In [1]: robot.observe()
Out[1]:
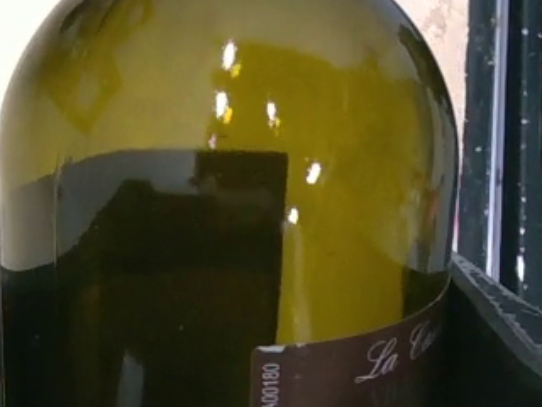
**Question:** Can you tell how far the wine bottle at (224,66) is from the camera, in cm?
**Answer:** about 9.0 centimetres

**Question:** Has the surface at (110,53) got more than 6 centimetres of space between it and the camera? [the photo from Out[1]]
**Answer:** yes

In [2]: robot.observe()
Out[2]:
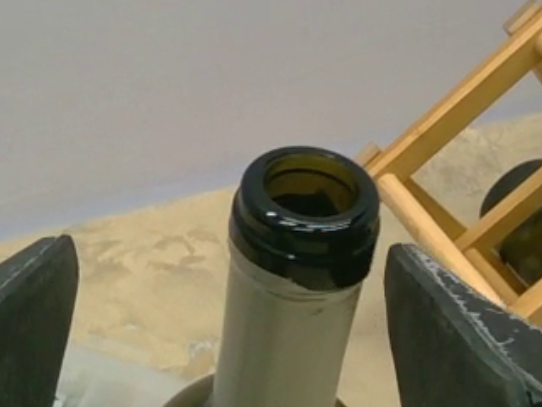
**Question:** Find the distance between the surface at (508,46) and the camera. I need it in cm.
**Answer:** about 34.7 centimetres

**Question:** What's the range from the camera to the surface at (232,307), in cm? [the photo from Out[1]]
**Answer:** about 9.1 centimetres

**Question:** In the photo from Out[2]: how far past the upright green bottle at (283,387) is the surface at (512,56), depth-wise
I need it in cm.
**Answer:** about 18.5 centimetres

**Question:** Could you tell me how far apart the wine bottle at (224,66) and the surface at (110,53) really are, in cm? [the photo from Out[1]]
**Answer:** about 1.5 centimetres

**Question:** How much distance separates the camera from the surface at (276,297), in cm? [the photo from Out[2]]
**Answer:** about 14.5 centimetres

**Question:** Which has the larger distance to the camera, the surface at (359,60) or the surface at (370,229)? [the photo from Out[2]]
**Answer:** the surface at (359,60)

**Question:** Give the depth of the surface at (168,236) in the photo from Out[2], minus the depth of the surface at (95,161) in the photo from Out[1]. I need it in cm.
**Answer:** 46.1 centimetres

